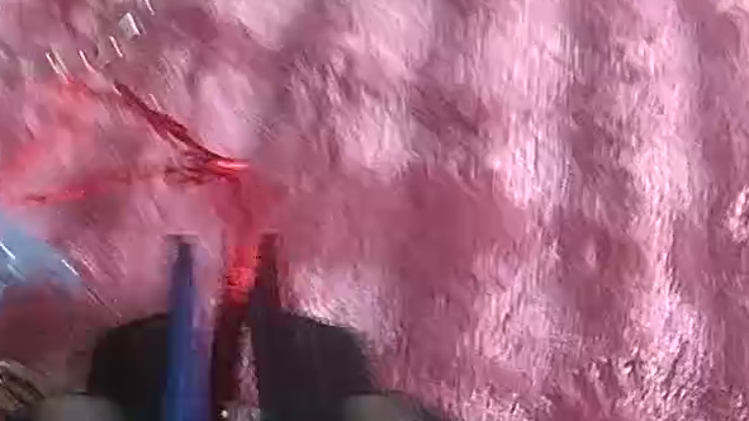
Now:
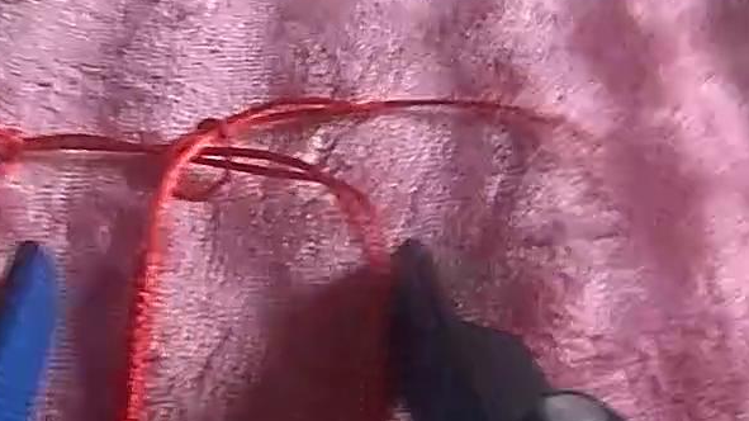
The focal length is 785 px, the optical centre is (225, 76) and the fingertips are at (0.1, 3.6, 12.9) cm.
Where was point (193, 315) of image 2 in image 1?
[661, 327]
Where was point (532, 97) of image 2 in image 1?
out of view
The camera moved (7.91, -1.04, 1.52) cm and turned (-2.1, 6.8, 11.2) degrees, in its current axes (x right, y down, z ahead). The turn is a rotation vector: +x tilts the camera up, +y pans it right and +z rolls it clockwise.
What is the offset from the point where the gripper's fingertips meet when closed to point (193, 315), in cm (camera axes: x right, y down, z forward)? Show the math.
Same point in image 1: (661, 327)
Lens distortion: too large to triangulate
Depth by eye ≈ 11.9 cm
Right of the camera = (x − centre x) × depth / focal length = (193 − 225) × 11.9 / 785 = -0.5 cm
Down from the camera = (y − centre y) × depth / focal length = (315 − 76) × 11.9 / 785 = 3.6 cm
Offset = (right, down, depth) − fingertips = (-0.5, 3.6, 11.9) − (0.1, 3.6, 12.9) = (-0.6, 0.0, -1.0) cm
Between the fingers? yes
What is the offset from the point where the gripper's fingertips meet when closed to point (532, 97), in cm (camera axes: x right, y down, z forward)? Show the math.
Same point in image 1: out of view, so can't triangulate
Depth by eye ≈ 13.7 cm
Right of the camera ≈ 5.7 cm
Down from the camera ≈ 0.4 cm
Offset = (right, down, depth) − fingertips = (5.7, 0.4, 13.7) − (0.1, 3.6, 12.9) = (5.6, -3.2, 0.8) cm
Between the fingers? no
